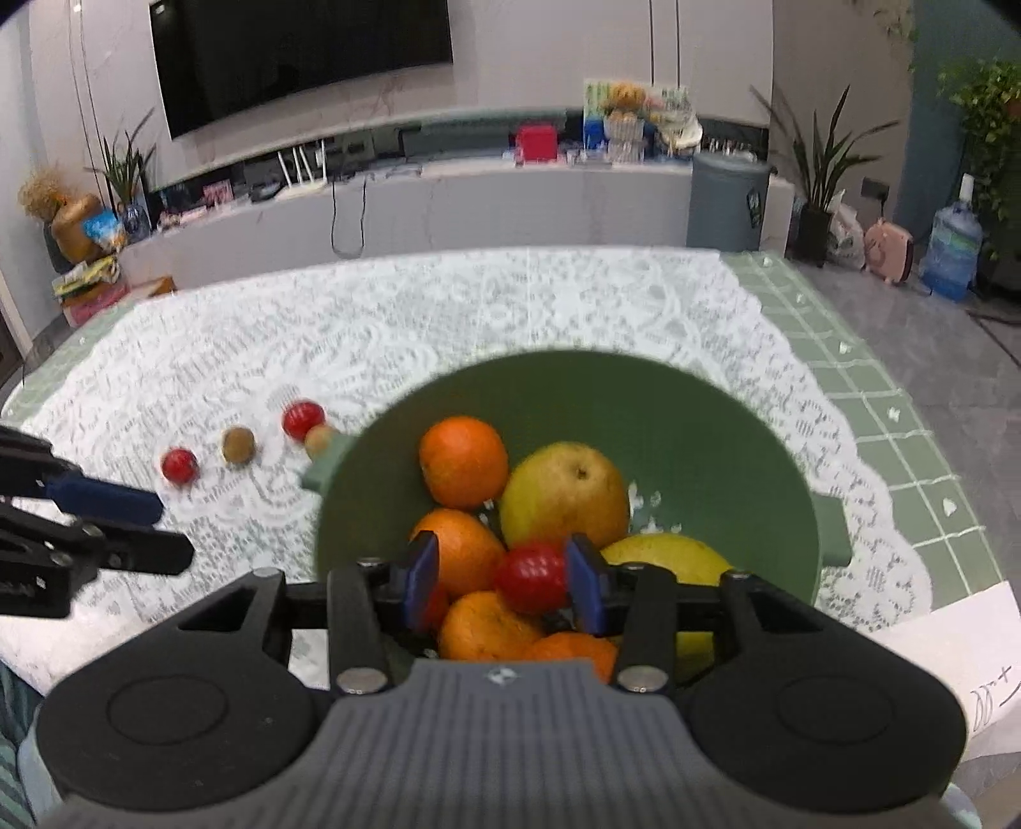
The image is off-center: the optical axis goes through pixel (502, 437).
Determine the vector, in millimeters, from the camera's origin to the yellow pear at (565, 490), with components along x right, y up, z backward.
(26, -26, -197)

